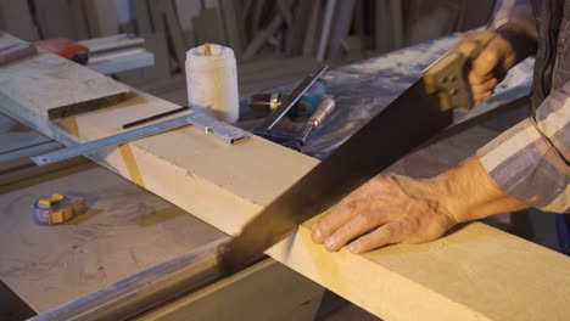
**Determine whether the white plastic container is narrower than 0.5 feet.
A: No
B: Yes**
B

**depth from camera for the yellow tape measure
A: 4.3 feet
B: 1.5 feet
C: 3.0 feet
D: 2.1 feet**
A

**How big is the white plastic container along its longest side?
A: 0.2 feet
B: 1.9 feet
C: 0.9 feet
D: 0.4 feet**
D

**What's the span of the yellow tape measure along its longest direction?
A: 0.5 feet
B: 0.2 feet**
B

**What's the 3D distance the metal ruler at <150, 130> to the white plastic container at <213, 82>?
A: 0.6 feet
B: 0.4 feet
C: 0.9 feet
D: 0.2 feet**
A

